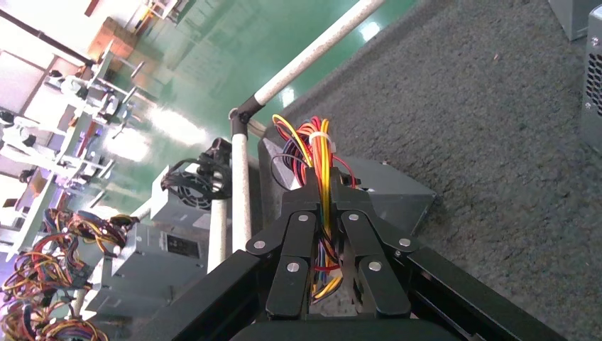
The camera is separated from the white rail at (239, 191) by twenty-one inches.
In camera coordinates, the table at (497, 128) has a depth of fourteen inches.
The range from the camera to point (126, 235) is twenty-three inches.
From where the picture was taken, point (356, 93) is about twenty-one inches away.
